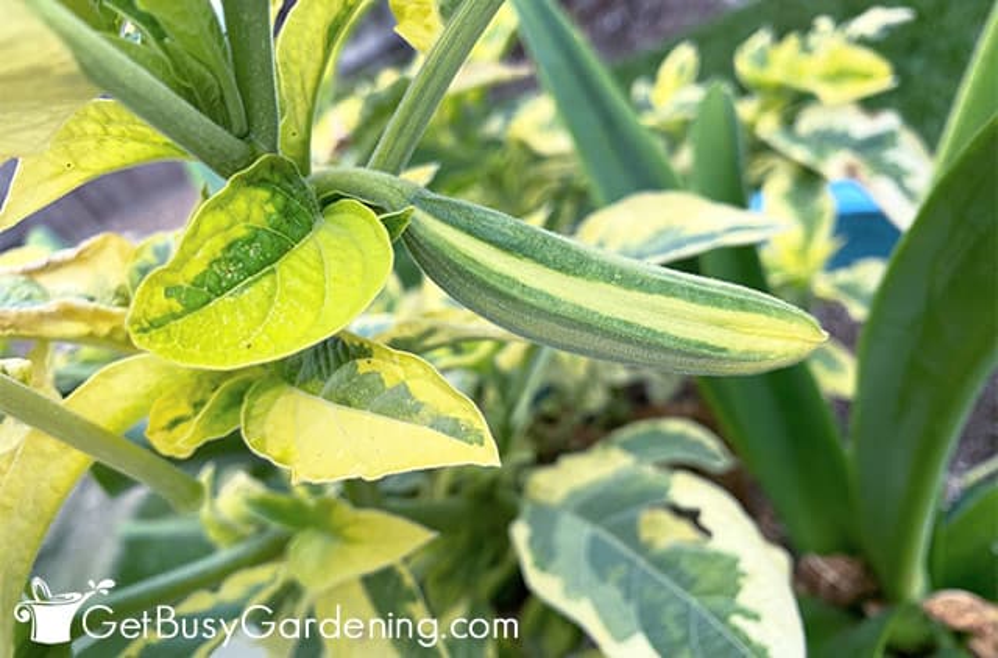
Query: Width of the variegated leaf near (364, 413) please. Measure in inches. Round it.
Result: 1 inch.
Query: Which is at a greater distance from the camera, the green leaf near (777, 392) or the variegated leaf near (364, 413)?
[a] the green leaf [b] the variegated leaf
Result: a
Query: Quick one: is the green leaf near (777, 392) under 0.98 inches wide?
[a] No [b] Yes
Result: a
